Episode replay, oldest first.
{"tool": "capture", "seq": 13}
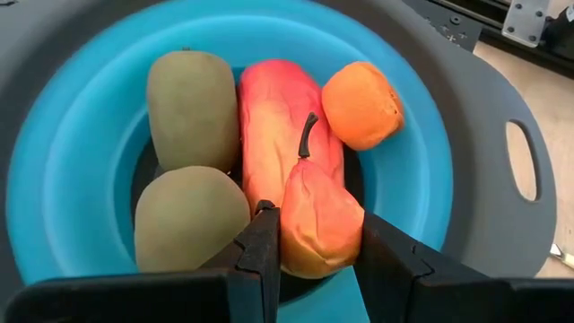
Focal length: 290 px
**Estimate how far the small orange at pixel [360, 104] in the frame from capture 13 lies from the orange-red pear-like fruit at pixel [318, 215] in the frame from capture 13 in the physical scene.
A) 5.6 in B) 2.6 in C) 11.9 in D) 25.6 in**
B

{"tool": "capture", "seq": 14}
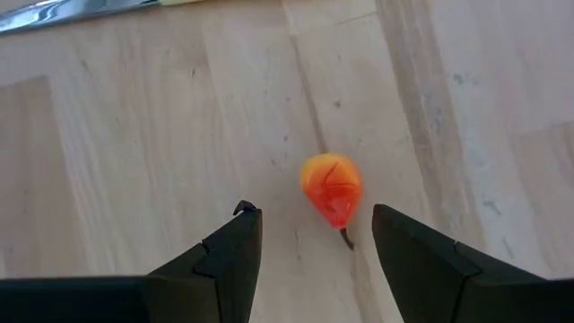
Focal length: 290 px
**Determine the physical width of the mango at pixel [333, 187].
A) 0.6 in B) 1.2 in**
B

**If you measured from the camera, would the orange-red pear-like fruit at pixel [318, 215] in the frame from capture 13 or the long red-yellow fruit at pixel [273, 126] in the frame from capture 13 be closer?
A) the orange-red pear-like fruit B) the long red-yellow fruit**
A

